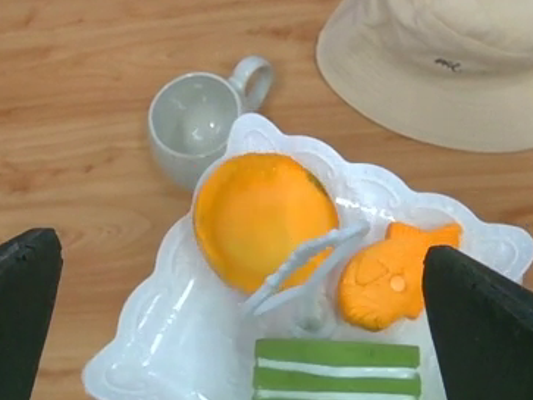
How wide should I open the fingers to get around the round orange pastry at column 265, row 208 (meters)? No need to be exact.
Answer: 0.06 m
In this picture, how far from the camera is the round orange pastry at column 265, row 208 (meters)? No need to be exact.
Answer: 0.26 m
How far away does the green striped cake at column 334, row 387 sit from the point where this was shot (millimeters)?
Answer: 247 mm
